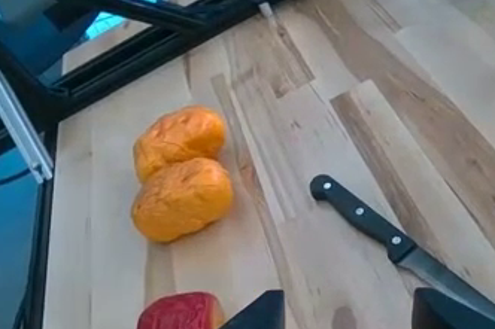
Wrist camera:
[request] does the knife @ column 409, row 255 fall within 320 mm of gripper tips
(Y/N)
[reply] Y.
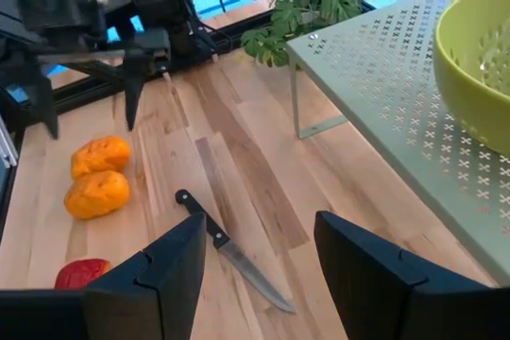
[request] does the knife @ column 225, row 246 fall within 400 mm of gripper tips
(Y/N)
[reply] Y.
